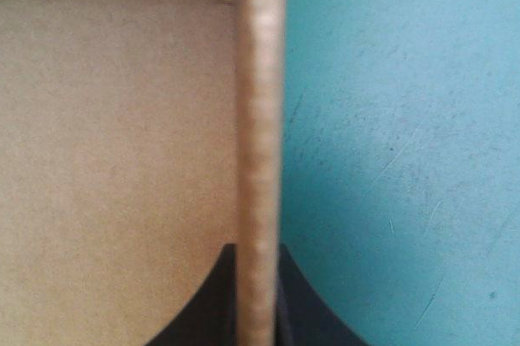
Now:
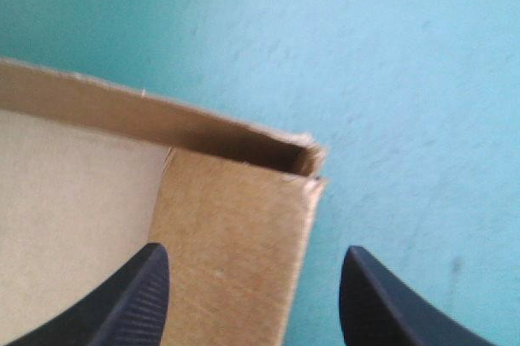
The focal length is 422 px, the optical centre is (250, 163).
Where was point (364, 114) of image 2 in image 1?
[470, 112]
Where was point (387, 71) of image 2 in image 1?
[497, 77]
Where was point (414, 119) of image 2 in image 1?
[517, 122]
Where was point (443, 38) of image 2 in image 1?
out of view
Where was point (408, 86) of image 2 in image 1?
[516, 92]
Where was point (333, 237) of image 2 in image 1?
[422, 213]
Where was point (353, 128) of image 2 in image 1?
[457, 122]
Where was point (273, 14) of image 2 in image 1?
[401, 21]
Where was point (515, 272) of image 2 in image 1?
out of view
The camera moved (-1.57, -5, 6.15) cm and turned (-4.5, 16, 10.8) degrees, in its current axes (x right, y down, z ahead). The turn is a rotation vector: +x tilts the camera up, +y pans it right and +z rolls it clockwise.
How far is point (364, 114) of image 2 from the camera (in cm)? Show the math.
In image 1: (470, 112)
Lens distortion: small
With the camera's turn undone = (470, 112) rotated by (4.5, -16, -10.8) degrees = (324, 57)
Disparity in y = 57 - 114 = -57 px
Pixels from centre = 57 - 163 = -106 px
Depth = (focal length · move down - pixels from centre · move ahead) / disparity = (422 · (-5) - (-106) · 6.15) / (-57) = (-2110 - (-651.9)) / (-57) = -1458.1 / (-57) = 25.6 cm
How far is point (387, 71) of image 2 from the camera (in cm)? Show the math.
In image 1: (497, 77)
Lens distortion: small
With the camera's turn undone = (497, 77) rotated by (4.5, -16, -10.8) degrees = (341, 22)
Disparity in y = 22 - 71 = -49 px
Pixels from centre = 22 - 163 = -141 px
Depth = (focal length · move down - pixels from centre · move ahead) / disparity = (422 · (-5) - (-141) · 6.15) / (-49) = (-2110 - (-867.15)) / (-49) = -1242.85 / (-49) = 25.4 cm
